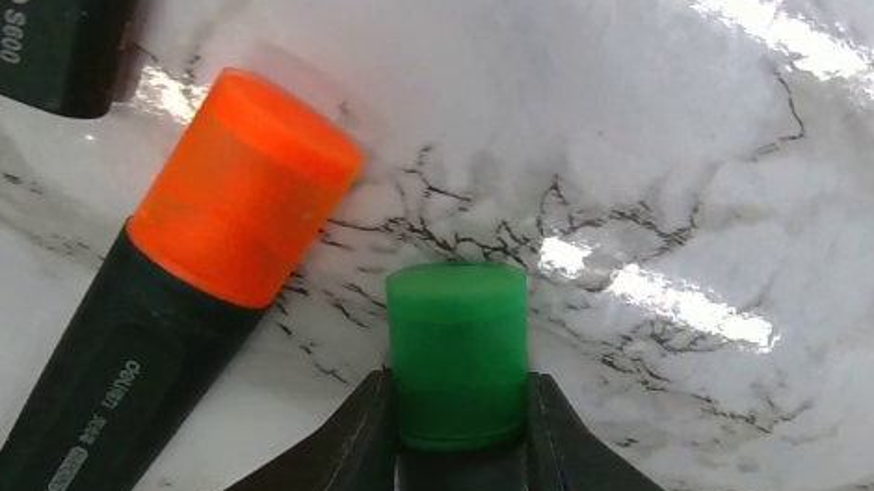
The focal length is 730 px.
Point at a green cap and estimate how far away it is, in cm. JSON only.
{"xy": [456, 315], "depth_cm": 12.6}
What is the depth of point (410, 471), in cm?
10.9
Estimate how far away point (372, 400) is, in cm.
12.5
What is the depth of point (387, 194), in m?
0.134
